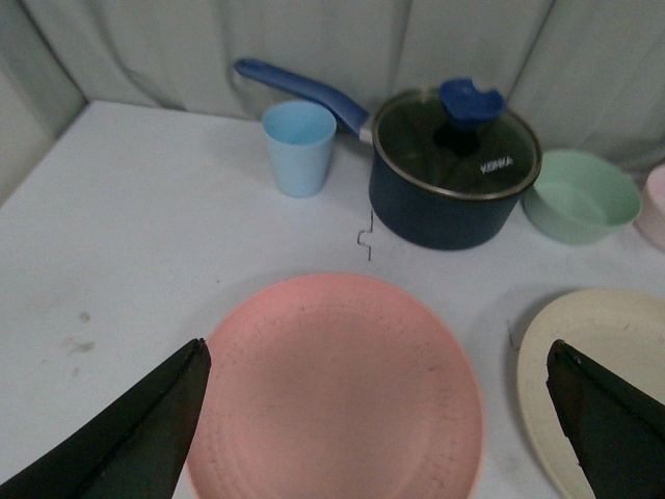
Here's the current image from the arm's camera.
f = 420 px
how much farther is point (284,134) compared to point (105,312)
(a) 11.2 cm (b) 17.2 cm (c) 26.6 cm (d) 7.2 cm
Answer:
(d) 7.2 cm
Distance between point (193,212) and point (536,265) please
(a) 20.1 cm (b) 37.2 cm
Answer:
(b) 37.2 cm
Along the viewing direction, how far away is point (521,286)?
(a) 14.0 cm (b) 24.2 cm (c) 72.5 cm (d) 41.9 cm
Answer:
(d) 41.9 cm
